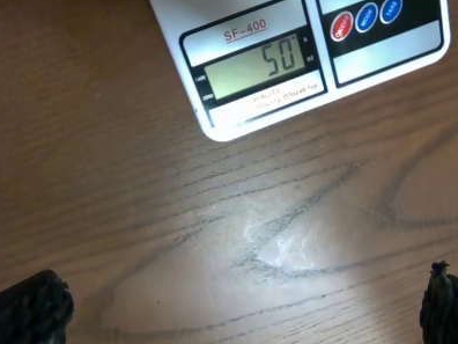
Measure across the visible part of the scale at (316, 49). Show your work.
Actual size ~ 15.7 cm
Opposite edges: (169, 48), (449, 48)
Size in pixels = 449 - 169 = 280 px
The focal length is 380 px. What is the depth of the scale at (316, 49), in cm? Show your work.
Distance from the camera = focal length * actual size / size in pixels = 380 * 15.7 / 280 = 21.3 cm
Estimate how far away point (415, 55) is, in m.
0.212
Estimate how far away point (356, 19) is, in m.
0.199
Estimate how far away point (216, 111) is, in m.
0.204
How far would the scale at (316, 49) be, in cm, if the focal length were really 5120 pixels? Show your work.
Distance from the camera = focal length * actual size / size in pixels = 5120 * 15.7 / 280 = 287.1 cm
